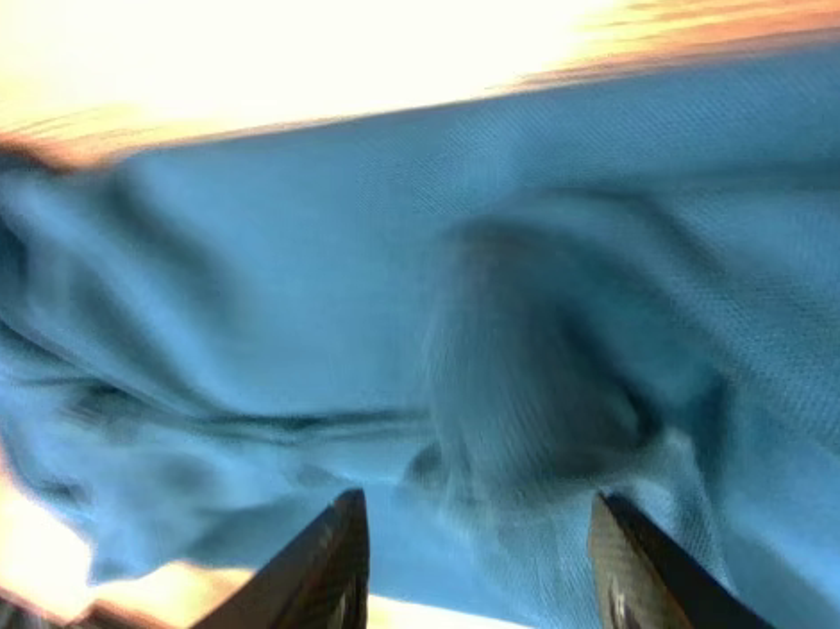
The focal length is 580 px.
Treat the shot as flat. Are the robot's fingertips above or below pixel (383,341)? below
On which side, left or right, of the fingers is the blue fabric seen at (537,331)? right
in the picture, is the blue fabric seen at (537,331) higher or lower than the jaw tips higher
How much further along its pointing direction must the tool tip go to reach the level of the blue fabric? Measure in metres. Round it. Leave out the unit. 0.06
